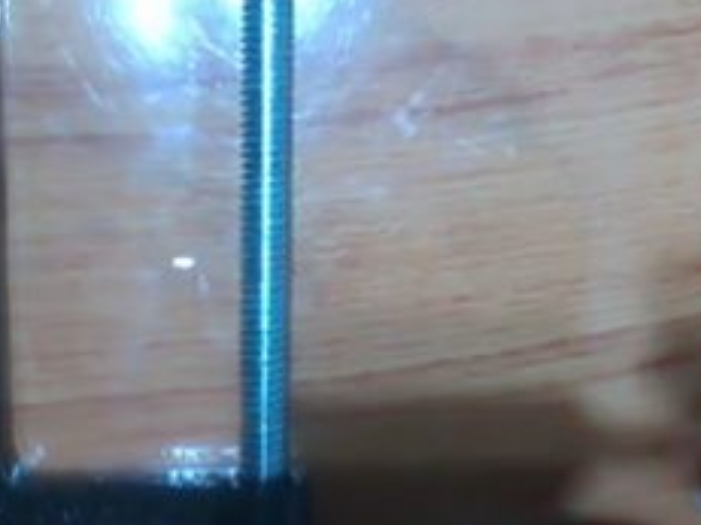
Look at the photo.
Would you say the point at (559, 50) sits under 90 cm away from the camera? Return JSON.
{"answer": true}
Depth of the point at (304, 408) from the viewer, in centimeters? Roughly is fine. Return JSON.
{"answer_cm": 42}
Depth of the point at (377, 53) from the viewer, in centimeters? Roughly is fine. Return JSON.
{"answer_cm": 41}
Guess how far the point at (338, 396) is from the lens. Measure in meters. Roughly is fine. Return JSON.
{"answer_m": 0.42}
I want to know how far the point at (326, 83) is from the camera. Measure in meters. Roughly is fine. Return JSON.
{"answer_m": 0.41}
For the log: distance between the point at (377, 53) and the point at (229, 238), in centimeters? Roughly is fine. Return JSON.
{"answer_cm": 7}
